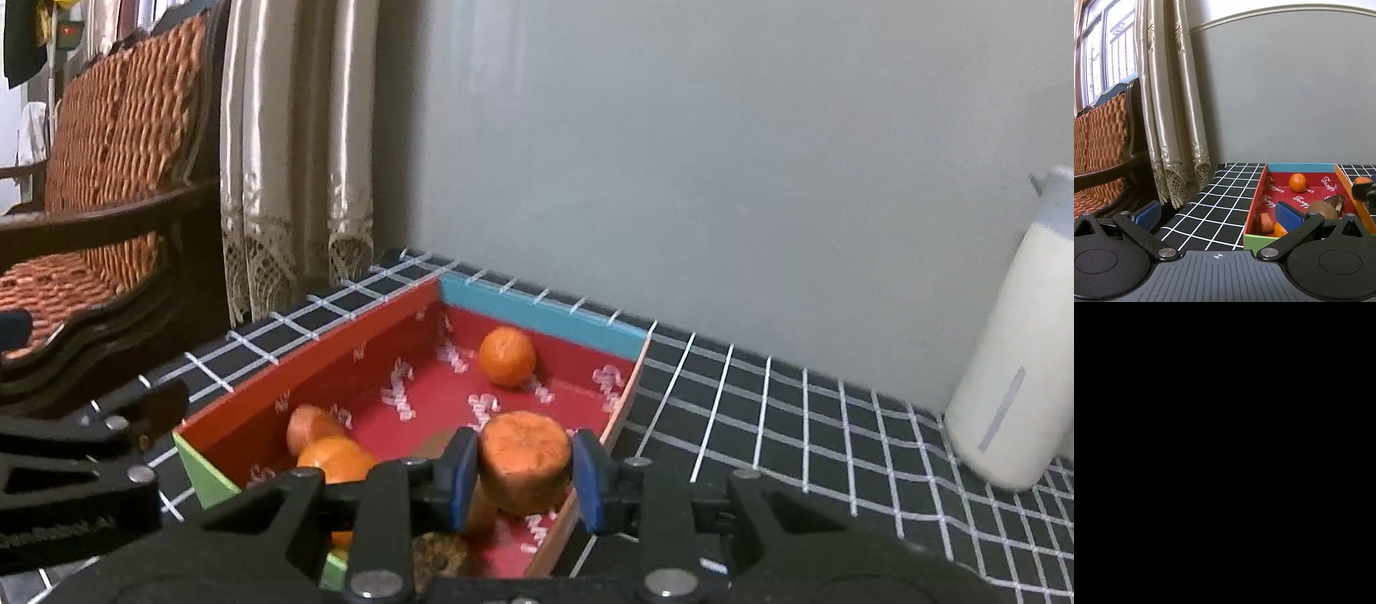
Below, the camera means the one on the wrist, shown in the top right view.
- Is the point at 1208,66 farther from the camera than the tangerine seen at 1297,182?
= Yes.
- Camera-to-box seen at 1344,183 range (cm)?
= 27.0
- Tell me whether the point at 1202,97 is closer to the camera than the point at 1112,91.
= Yes.
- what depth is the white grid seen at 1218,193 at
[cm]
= 39.7
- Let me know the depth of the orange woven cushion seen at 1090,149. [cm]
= 78.2
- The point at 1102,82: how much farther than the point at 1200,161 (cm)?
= 41.4
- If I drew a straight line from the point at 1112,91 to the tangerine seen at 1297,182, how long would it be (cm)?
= 94.2
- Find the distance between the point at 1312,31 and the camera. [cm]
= 41.2
